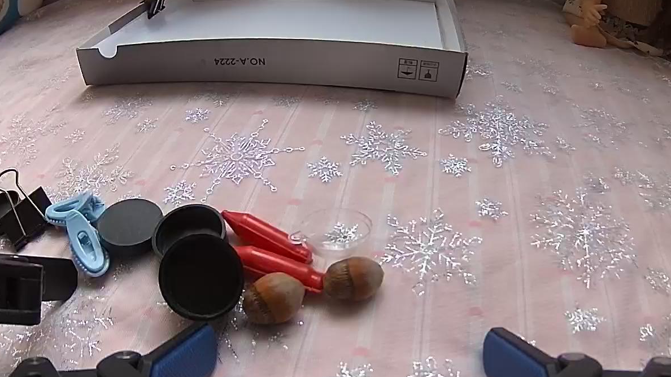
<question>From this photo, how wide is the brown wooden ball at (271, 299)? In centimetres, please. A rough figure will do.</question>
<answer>2 centimetres</answer>
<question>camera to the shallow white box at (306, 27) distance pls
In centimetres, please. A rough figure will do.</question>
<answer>36 centimetres</answer>
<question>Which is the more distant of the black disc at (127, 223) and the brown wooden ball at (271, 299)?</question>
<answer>The black disc</answer>
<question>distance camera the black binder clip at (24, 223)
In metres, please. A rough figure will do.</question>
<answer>0.18 metres</answer>
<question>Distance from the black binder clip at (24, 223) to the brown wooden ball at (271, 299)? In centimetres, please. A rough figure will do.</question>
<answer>15 centimetres</answer>
